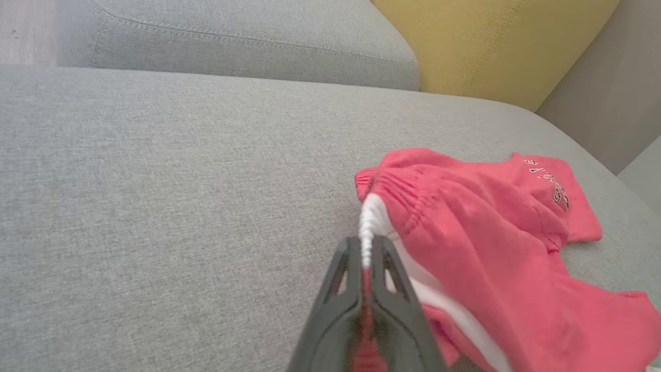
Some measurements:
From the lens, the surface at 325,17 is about 617 mm away.
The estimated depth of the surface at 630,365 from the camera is 200 mm.
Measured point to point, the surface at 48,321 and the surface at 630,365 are 317 mm apart.
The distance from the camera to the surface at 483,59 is 668 mm.
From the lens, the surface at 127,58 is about 467 mm away.
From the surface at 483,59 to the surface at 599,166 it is 284 mm.
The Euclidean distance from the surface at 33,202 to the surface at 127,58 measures 337 mm.
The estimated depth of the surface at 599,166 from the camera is 520 mm.
